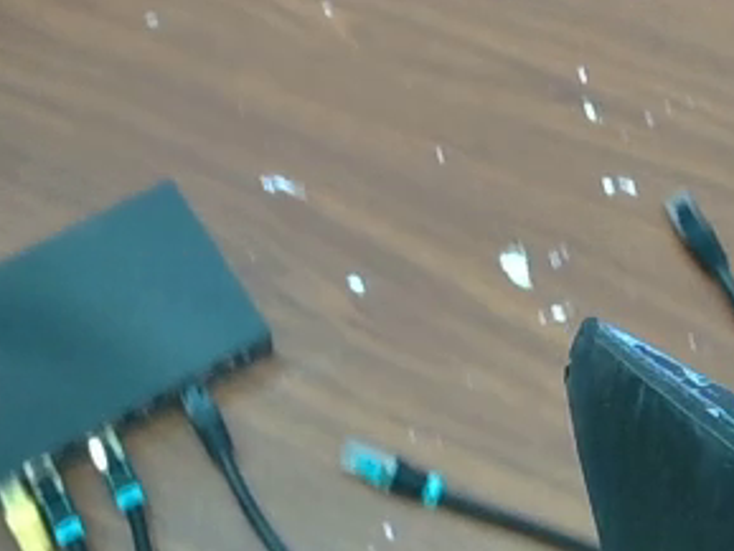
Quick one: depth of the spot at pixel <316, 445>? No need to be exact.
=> 448 mm
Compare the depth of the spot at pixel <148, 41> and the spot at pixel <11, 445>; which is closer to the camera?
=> The spot at pixel <11, 445>
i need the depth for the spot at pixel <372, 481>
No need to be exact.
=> 436 mm
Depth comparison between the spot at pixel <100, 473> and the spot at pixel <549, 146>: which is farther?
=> The spot at pixel <549, 146>
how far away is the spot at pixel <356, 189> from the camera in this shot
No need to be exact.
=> 519 mm
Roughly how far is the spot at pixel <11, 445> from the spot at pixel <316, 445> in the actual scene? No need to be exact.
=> 132 mm
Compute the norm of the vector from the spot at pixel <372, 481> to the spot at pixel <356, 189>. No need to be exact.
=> 157 mm
